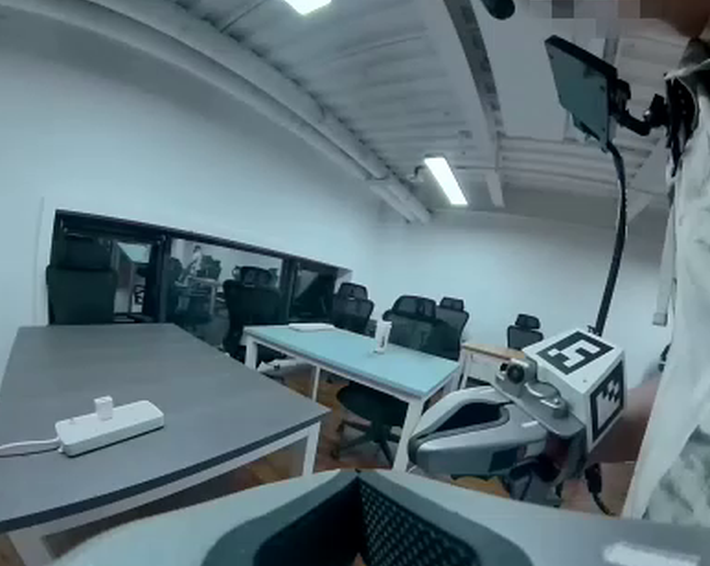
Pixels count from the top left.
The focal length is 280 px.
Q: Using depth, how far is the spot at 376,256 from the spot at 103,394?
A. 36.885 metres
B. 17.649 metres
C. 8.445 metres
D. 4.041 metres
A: D
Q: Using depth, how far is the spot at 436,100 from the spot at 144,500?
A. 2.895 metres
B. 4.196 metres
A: A
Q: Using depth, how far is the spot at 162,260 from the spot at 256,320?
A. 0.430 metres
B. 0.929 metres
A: B
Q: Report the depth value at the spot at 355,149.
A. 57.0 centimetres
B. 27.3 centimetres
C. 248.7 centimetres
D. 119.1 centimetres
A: C
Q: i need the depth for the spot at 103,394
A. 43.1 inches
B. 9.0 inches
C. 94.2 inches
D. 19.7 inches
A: D
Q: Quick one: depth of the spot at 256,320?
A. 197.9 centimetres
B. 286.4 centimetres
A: A
